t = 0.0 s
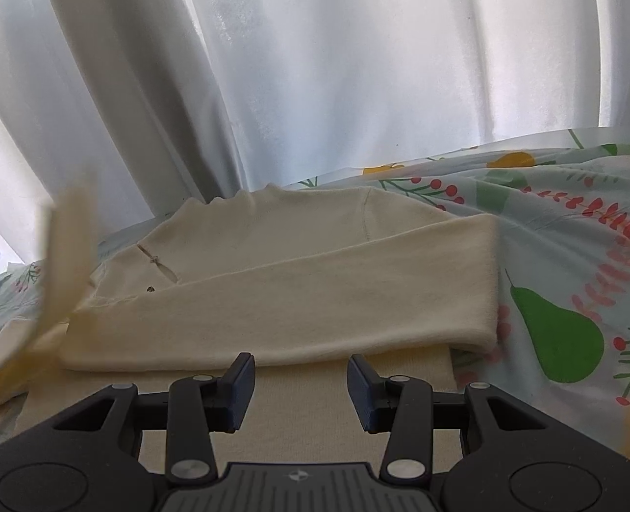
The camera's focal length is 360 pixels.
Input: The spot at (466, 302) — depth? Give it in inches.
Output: About 9 inches
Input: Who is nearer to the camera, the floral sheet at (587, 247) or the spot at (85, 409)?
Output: The spot at (85, 409)
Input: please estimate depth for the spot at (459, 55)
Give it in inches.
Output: About 14 inches
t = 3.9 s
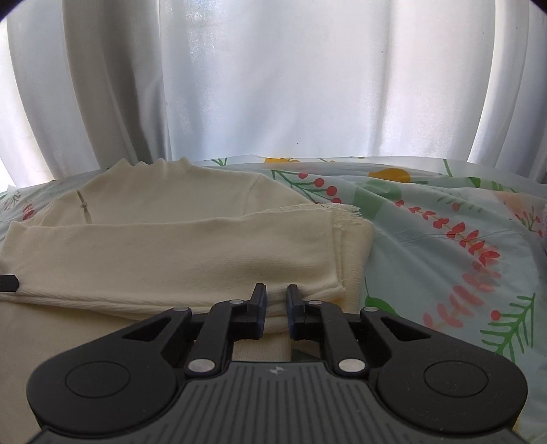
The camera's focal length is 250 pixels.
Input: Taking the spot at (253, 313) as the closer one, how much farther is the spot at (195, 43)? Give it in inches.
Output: About 7 inches
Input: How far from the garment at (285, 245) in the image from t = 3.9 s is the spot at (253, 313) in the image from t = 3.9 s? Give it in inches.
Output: About 4 inches
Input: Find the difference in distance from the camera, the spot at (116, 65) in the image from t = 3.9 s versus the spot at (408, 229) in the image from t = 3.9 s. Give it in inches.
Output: About 2 inches
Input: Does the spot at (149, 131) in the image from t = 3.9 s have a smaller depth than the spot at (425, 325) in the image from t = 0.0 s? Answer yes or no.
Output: No
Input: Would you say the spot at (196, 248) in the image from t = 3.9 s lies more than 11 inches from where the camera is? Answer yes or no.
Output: No
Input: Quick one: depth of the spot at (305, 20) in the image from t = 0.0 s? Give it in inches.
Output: About 14 inches
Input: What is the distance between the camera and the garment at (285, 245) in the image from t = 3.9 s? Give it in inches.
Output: About 7 inches
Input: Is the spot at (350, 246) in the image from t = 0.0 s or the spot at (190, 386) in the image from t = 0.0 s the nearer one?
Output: The spot at (190, 386) in the image from t = 0.0 s
